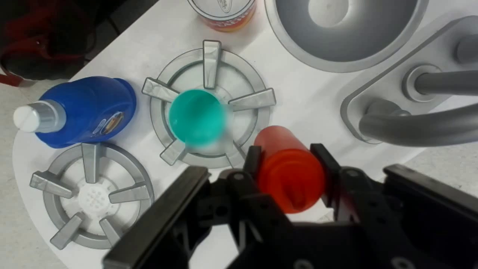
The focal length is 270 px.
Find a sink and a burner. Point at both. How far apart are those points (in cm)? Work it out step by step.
Sink: pixel (366, 40), depth ≈ 29.9 cm
Burner: pixel (253, 99), depth ≈ 27.4 cm
Difference across the image ≈ 14.1 cm
Depth difference = 29.9 − 27.4 = 2.5 cm
Distance = √(difference across the image² + depth difference²) = √(14.1² + 2.5²) = 14.3 cm
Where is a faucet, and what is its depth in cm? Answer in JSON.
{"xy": [422, 131], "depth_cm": 15.4}
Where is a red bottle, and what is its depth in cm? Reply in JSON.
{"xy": [293, 182], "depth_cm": 14.0}
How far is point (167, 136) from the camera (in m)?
0.30
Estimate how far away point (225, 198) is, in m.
0.12
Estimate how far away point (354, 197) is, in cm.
9.9
